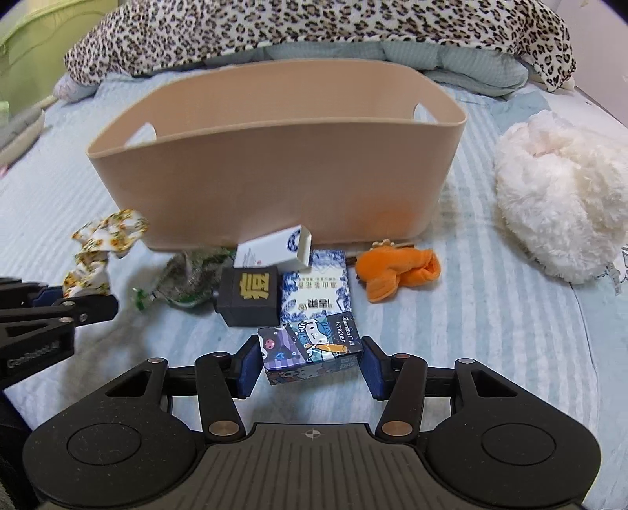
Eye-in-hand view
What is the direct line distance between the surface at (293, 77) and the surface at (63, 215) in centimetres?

35 cm

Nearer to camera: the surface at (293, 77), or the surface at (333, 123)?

the surface at (333, 123)

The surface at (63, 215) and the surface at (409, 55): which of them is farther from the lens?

the surface at (409, 55)

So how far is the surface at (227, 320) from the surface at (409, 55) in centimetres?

73 cm

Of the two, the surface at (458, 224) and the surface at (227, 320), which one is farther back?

the surface at (458, 224)

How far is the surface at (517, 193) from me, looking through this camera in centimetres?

20 cm

